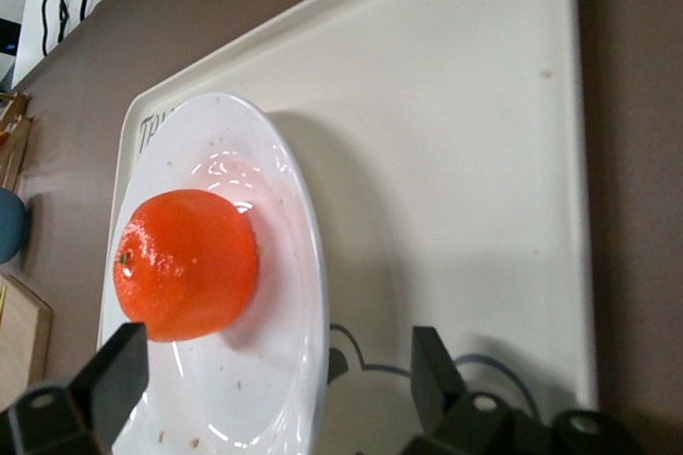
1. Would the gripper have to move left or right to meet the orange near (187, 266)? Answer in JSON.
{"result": "left"}
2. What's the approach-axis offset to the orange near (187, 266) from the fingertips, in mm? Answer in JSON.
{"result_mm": 48}
